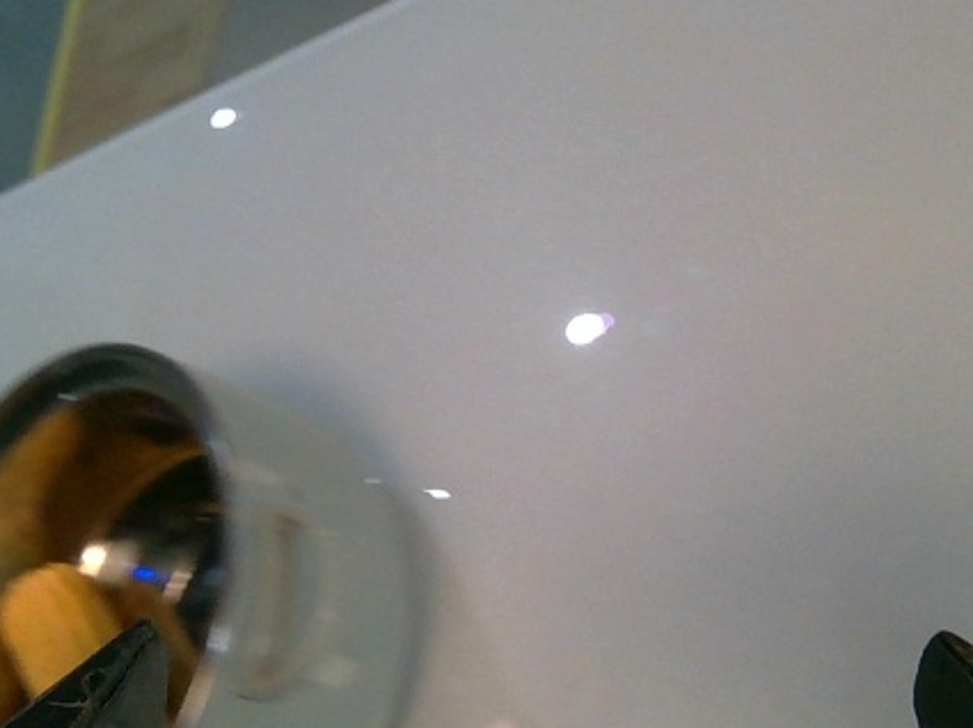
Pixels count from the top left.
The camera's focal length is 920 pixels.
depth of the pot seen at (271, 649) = 343 mm.
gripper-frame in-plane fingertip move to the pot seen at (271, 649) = 82 mm left, 165 mm down.
